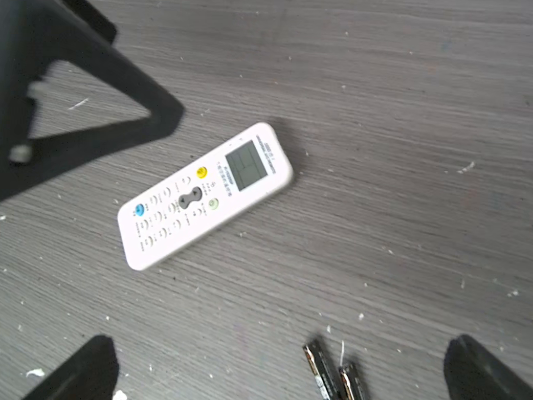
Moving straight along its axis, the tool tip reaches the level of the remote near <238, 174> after 15.0 centimetres.
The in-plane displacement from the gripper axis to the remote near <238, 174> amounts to 2.9 centimetres left and 3.3 centimetres down.
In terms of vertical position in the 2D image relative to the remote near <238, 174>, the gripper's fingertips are further down.
